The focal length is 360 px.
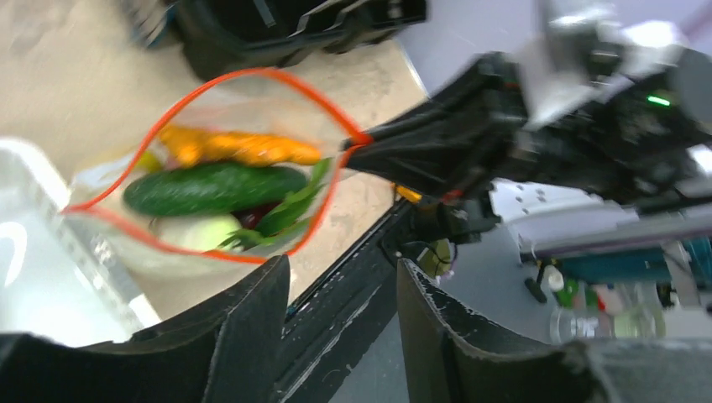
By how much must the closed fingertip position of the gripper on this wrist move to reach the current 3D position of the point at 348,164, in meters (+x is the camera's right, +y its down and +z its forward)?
(-0.002, -0.054, 0.126)

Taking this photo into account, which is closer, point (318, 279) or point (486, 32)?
point (318, 279)

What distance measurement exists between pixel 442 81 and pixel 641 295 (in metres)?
0.94

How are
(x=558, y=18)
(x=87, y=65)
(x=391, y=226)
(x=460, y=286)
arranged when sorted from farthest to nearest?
1. (x=460, y=286)
2. (x=391, y=226)
3. (x=87, y=65)
4. (x=558, y=18)

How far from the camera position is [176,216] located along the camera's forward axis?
0.871 ft

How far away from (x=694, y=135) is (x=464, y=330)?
21.6cm

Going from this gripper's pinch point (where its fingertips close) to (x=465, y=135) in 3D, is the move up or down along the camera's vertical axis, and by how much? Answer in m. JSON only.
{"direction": "up", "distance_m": 0.066}

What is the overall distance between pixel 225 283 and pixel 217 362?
1.189 ft

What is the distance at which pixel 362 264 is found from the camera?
53.6 cm

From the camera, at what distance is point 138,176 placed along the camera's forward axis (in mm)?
260

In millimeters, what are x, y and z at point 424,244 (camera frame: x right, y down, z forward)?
(106, 69, 605)

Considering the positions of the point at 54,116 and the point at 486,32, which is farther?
the point at 486,32

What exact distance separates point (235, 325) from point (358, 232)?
0.47 metres

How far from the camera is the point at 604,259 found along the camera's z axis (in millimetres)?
789

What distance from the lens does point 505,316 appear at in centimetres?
73.8

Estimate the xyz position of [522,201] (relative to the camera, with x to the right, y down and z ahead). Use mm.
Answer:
(224, -3, 498)

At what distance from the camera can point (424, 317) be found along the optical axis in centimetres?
8.5

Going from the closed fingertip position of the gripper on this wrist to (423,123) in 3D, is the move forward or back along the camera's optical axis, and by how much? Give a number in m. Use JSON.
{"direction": "forward", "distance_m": 0.102}

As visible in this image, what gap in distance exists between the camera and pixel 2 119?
0.32m

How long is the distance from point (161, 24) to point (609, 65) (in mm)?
409

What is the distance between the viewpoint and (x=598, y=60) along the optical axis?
176 mm

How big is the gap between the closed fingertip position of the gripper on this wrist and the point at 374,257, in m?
0.41

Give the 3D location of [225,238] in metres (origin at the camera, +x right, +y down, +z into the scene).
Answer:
(-0.105, 0.027, 0.279)

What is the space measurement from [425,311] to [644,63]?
17.8cm

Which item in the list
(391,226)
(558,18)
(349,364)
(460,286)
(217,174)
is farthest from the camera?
(460,286)

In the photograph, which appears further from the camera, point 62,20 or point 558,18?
point 62,20

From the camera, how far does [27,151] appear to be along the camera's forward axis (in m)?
0.26
